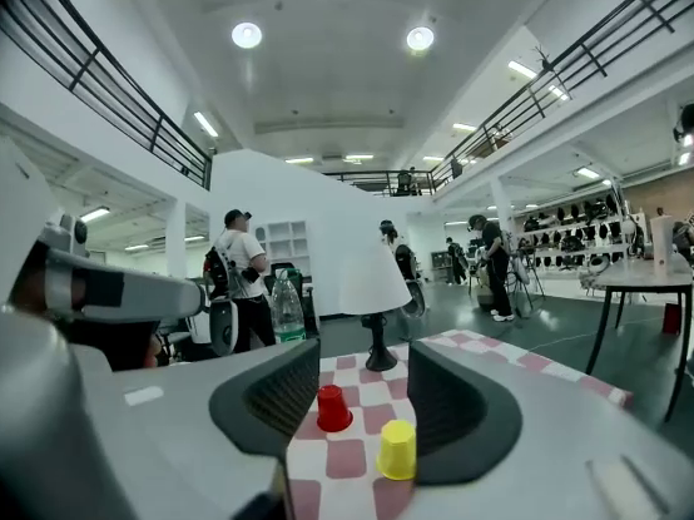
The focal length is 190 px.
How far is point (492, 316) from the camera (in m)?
2.19
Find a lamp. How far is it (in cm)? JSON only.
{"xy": [372, 287], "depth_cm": 45.3}
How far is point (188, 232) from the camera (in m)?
3.72
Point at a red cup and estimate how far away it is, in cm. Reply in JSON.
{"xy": [333, 412], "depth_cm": 28.3}
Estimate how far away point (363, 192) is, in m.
3.38
